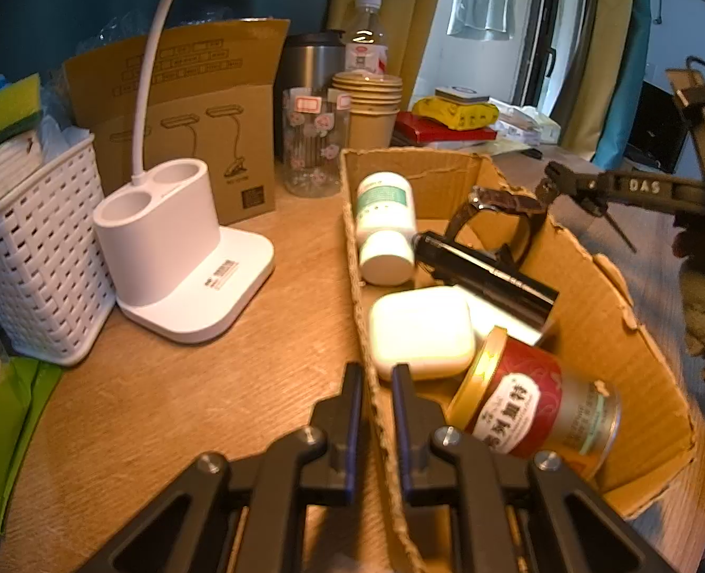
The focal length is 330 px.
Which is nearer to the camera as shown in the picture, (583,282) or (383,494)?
(383,494)

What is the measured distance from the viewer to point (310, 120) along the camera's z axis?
0.836 feet

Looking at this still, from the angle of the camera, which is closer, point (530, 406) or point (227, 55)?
point (530, 406)

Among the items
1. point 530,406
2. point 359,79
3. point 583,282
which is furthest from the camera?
point 359,79

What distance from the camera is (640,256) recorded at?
28.0cm

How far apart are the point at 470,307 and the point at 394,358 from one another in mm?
51

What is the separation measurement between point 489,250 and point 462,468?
0.652 feet

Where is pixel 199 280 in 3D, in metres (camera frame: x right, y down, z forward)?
(-0.100, -0.004, 0.195)

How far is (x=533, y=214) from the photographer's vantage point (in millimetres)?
175

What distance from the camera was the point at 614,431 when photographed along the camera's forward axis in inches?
3.05

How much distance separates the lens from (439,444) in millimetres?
73

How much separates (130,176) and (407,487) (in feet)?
0.82

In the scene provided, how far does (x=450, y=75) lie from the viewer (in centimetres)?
184.5

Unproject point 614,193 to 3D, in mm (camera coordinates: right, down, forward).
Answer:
(164, -61, 149)

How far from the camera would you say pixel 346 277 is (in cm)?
22.3

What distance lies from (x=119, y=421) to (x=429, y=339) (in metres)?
0.17

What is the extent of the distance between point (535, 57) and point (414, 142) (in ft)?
2.95

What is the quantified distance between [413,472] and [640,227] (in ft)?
1.69

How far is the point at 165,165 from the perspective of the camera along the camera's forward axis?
0.19m

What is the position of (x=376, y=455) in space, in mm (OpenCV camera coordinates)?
(10, 76, 131)

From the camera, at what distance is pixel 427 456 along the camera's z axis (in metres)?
0.07

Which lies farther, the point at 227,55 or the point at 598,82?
the point at 598,82

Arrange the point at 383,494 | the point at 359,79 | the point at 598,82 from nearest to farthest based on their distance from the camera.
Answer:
the point at 383,494
the point at 359,79
the point at 598,82
